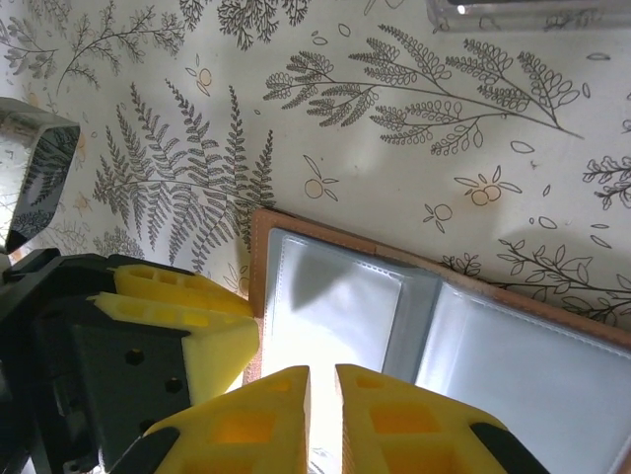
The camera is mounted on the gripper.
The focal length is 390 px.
> From this vantage point, how far off is point x=297, y=296 in mm?
161
> Is point x=37, y=173 further away from the camera than point x=300, y=297? Return a boolean.
False
> How far does point x=337, y=288 lie from the point of view of this shot in mm?
148
> Between point x=360, y=185 and point x=132, y=74, which is nearer the lens?
point x=360, y=185
> Estimate the distance between the camera and point x=72, y=126. [mm]
136
> Report the point-to-point distance between point x=72, y=126 and point x=37, y=173. [mm]
26
> Now find how far point x=300, y=297 is from point x=360, y=185. [mm]
53
